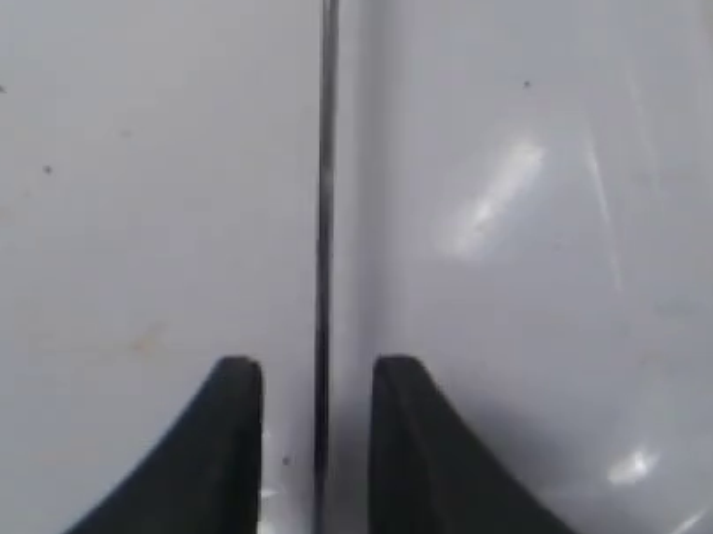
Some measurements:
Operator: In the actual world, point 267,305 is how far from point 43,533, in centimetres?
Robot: 5.0 cm.
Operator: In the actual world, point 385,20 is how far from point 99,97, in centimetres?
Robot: 4.3 cm.
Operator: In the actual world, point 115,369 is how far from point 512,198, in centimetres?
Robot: 6.4 cm.
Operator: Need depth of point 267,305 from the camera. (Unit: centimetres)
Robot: 12.9 cm.
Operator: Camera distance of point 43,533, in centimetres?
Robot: 13.7 cm.
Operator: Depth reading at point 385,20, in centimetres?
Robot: 12.1 cm.
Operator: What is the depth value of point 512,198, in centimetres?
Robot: 12.5 cm.
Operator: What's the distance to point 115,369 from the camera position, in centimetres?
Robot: 13.2 cm.
